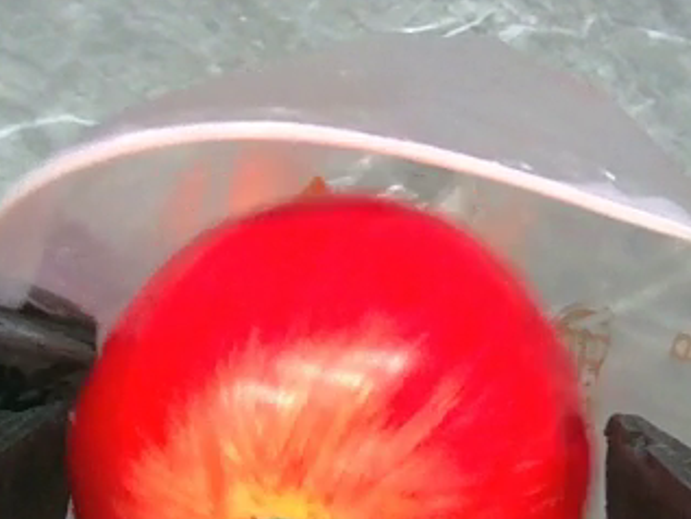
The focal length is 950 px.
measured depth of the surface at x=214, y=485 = 11cm
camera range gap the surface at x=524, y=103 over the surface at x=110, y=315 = 24cm
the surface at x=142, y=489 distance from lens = 12cm
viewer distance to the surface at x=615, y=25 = 41cm
